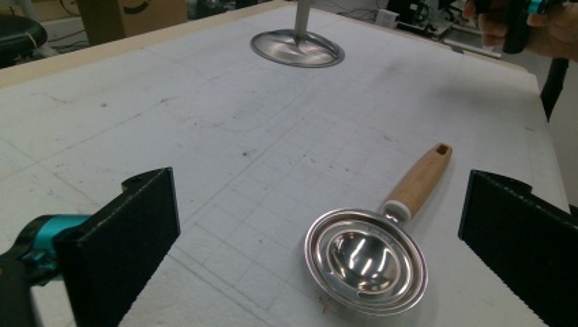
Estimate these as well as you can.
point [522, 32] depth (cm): 33
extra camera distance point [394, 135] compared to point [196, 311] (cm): 16
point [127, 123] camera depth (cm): 27
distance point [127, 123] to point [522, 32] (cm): 43
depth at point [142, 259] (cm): 7
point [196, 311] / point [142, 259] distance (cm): 10
